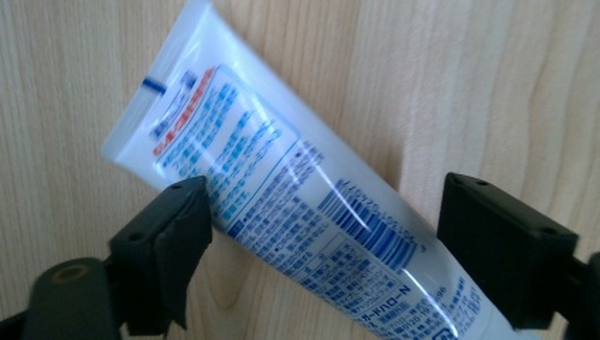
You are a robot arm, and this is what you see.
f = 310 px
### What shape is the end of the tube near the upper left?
Flat with a straight edge

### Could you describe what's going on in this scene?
A white plastic tube with blue and red printed text lies diagonally on a light wood-grain surface. Two black gripper fingers reach in from the left and right sides, with the tube between them.

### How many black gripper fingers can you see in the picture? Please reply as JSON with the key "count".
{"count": 2}

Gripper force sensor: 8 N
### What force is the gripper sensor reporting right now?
The gripper force sensor is reading 8 N.

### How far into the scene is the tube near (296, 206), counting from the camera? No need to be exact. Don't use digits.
Ten centimetres

